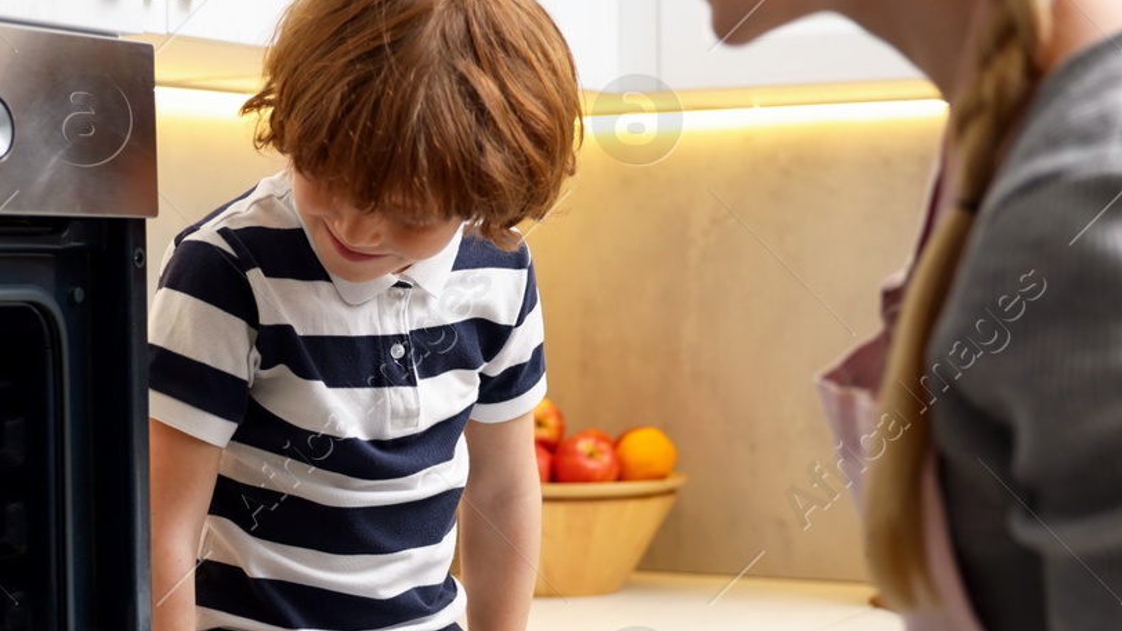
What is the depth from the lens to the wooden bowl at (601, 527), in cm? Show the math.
Opposite edges: (540, 486), (682, 485)
Physical size across the view: about 16.6 cm
Size in pixels = sqrt((682 - 540)^2 + (486 - 485)^2) = 142 px
Focal length: about 1890 px
Depth = focal length * physical size / size in pixels = 1890 * 16.6 / 142 = 220.9 cm
